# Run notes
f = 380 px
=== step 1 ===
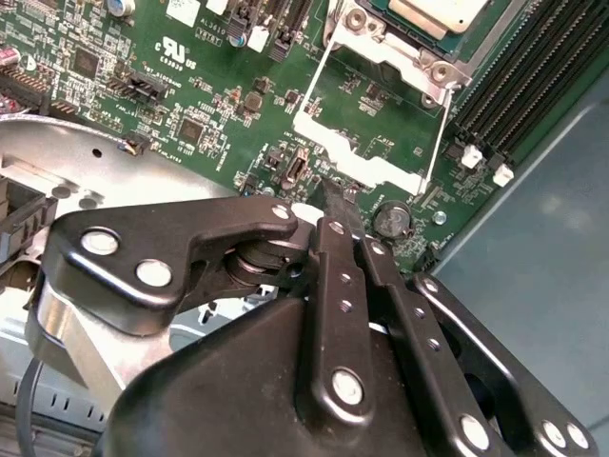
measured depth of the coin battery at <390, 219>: 216 mm
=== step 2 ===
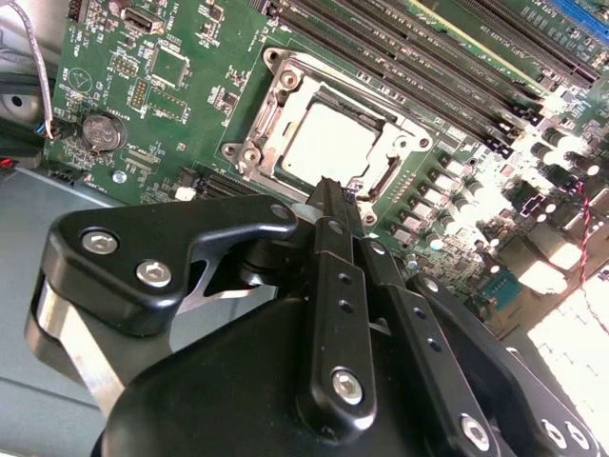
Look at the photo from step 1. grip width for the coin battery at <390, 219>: 22 mm
